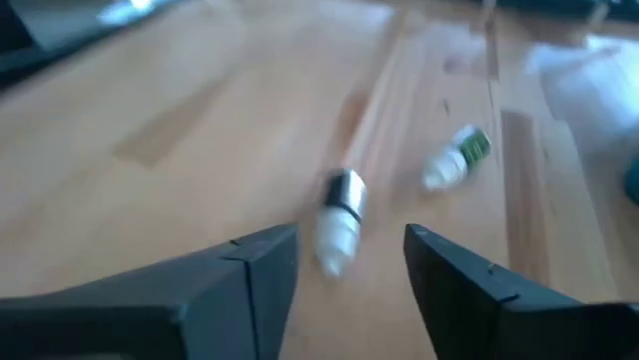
What's the depth to the spot at pixel (307, 37)? [cm] 29.5cm
Find which of the spot at pixel (210, 181) and the spot at pixel (75, 125) lies farther from the camera. the spot at pixel (75, 125)
Which of these two is further from the camera: the spot at pixel (534, 132), the spot at pixel (498, 269)? the spot at pixel (534, 132)
Need to know the nearer one: the spot at pixel (188, 203) or the spot at pixel (225, 70). the spot at pixel (188, 203)
What's the 3D distance the spot at pixel (225, 70) to the spot at pixel (534, 132)? [cm] 22.6cm
How much distance lies between the spot at pixel (75, 125) and the spot at pixel (307, 37), point to point? [cm] 19.4cm
